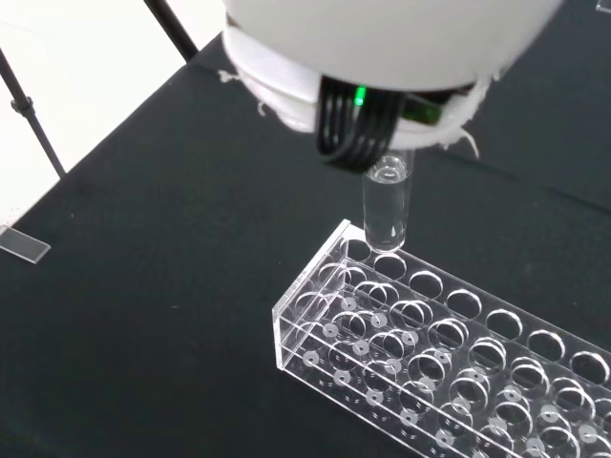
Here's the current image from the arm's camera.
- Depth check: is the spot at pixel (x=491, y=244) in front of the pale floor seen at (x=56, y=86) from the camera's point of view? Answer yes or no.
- Yes.
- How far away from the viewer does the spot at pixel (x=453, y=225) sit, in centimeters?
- Approximately 45.4 cm.
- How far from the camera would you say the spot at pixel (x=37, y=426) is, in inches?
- Approximately 14.1 in.
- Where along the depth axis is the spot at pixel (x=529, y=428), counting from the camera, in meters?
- Approximately 0.356 m.
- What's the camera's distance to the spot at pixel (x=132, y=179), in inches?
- Approximately 18.9 in.
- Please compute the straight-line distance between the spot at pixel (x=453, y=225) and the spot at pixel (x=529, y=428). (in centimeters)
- Approximately 15.9 cm.
